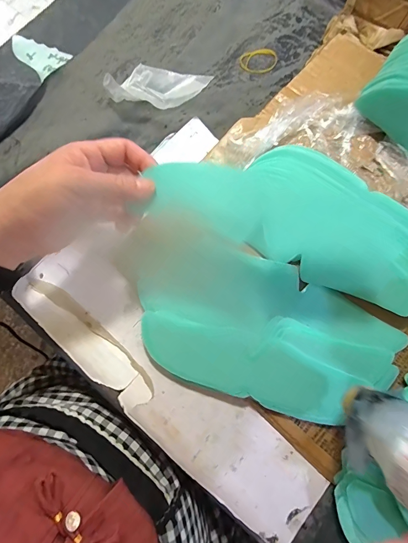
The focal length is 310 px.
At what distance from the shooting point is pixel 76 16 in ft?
1.364

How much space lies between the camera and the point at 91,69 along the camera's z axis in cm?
40.2

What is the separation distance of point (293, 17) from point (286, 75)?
8.6 centimetres

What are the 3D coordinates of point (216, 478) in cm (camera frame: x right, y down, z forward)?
(1.3, 20.5, 31.0)

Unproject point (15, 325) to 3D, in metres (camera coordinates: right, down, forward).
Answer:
(-0.634, 0.181, 1.049)

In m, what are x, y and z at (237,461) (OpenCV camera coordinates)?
(0.034, 0.191, 0.314)

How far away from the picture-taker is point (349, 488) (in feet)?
0.960

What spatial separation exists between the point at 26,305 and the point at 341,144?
0.409 meters

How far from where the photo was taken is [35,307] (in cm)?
34.7

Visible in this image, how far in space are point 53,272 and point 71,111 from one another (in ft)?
0.679

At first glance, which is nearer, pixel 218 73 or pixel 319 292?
pixel 319 292

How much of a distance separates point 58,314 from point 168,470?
0.697ft

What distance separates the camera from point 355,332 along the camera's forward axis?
323mm

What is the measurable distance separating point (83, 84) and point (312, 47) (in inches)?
11.86

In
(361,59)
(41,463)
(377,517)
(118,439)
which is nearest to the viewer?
(41,463)

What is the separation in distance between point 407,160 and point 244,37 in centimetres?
25.8

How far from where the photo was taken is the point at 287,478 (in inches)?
12.24

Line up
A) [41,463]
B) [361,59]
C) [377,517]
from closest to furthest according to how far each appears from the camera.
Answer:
1. [41,463]
2. [377,517]
3. [361,59]

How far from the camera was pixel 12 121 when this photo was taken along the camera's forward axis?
0.387m

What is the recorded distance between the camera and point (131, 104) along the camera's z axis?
1.297 ft

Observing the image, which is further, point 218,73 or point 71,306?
point 218,73

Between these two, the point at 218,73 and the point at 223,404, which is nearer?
the point at 223,404

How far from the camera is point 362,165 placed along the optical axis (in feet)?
1.204
